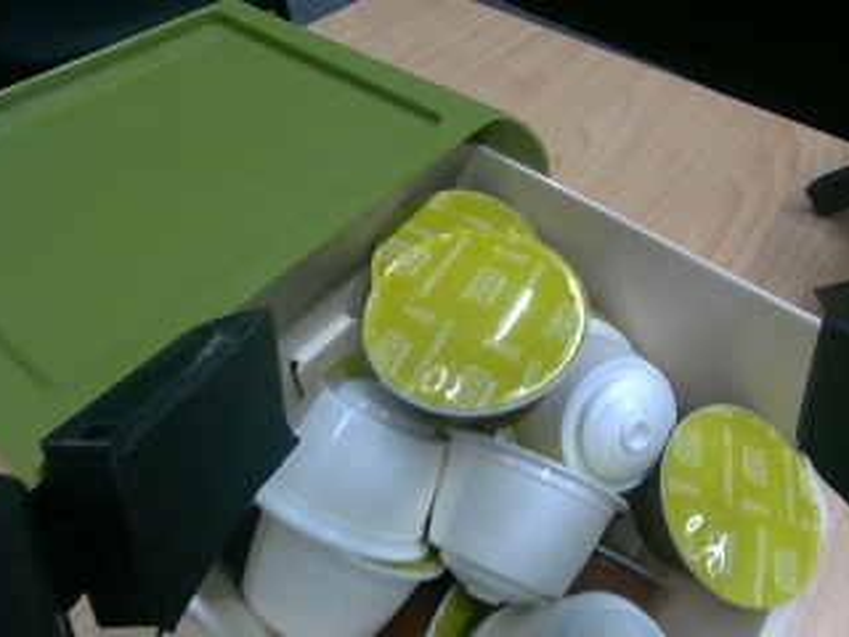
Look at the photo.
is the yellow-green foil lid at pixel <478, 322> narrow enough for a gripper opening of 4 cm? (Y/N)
N
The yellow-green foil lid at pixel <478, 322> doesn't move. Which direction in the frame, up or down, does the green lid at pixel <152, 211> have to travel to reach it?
down
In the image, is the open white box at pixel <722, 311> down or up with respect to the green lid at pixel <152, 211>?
down
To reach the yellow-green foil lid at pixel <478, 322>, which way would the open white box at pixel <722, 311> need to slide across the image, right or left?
left
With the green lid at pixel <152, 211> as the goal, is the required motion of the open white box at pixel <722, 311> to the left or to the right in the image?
left
